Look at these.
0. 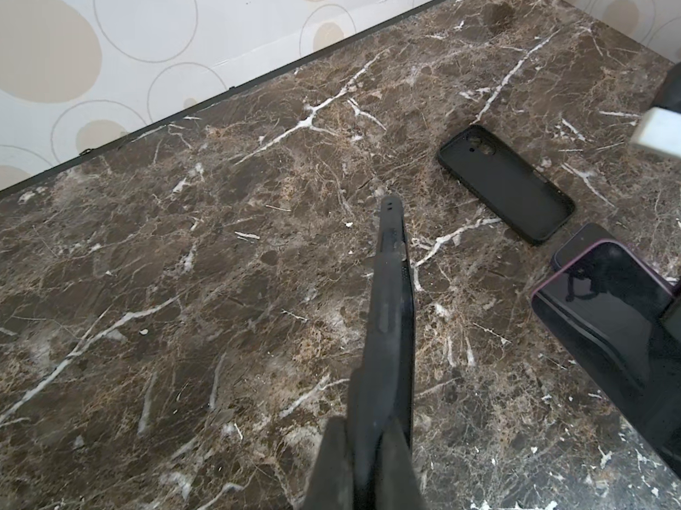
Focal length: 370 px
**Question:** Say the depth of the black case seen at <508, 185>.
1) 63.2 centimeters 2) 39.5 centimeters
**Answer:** 2

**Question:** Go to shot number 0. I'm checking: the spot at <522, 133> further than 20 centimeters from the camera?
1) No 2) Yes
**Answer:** 2

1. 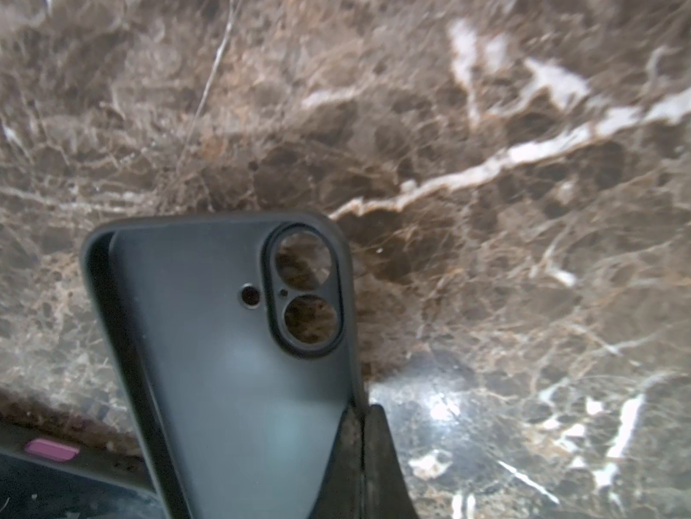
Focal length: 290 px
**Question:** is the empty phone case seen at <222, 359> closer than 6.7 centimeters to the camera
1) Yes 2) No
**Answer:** 2

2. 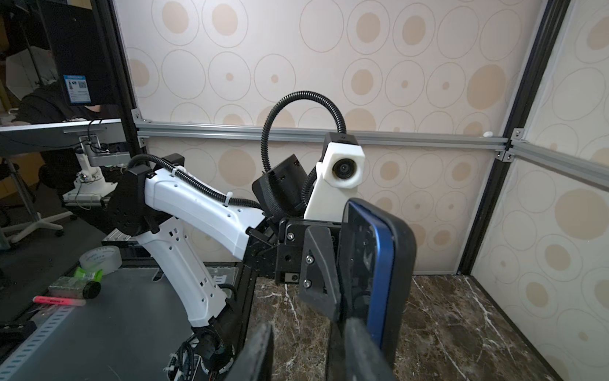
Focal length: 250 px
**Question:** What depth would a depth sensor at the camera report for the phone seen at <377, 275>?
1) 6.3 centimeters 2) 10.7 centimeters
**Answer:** 2

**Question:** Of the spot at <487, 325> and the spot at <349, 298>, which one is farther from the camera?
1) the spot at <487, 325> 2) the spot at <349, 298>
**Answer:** 1

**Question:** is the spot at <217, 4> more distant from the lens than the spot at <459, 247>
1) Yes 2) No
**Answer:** 2

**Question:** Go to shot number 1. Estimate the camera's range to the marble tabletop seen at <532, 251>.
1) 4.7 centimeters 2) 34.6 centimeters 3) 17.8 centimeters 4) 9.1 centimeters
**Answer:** 4

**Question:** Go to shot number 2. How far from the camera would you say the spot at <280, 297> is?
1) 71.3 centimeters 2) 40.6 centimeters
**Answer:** 1

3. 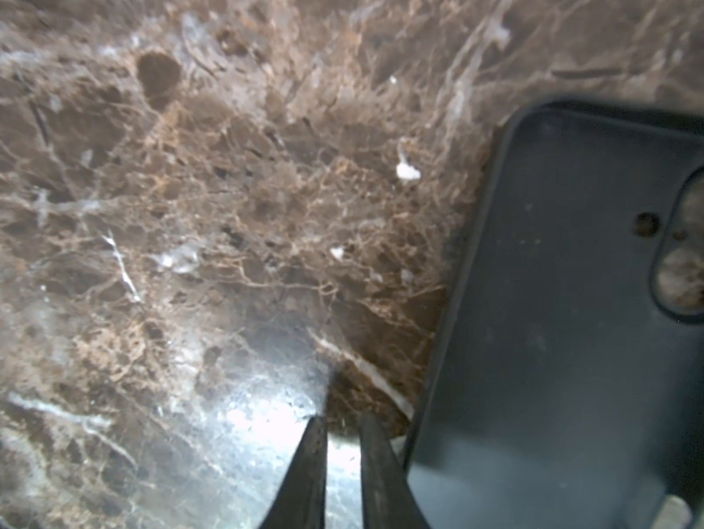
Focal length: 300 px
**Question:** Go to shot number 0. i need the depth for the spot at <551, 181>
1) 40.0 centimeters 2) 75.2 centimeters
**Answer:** 1

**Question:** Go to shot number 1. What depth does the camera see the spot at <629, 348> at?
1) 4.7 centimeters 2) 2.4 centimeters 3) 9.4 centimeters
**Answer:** 3

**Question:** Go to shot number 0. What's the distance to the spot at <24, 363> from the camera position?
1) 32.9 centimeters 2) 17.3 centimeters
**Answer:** 1

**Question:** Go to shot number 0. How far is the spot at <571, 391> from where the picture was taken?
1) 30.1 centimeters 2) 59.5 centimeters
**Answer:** 1

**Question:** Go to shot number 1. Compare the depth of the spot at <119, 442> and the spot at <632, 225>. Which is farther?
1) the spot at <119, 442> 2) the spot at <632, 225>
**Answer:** 1

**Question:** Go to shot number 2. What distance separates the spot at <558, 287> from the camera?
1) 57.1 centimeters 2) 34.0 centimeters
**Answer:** 1

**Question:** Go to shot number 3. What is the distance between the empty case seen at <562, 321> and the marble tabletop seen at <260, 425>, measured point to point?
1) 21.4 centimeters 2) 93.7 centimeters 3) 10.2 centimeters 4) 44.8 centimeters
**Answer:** 3

